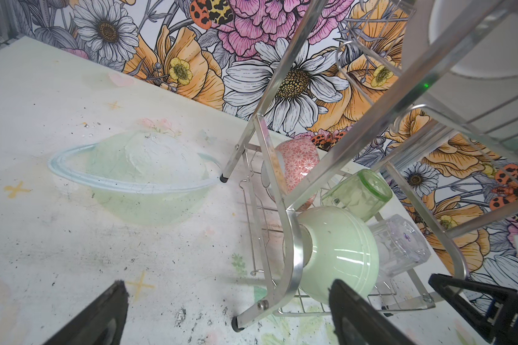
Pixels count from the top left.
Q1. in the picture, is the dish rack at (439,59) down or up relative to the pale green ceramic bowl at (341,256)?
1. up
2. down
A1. 1

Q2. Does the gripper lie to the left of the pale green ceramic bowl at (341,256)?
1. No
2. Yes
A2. 2

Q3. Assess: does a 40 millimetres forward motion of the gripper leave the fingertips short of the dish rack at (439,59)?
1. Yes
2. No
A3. 1

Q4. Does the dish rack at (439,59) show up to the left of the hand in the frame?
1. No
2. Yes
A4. 1

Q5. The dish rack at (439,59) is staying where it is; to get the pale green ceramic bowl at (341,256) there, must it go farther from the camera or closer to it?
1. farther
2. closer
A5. 2

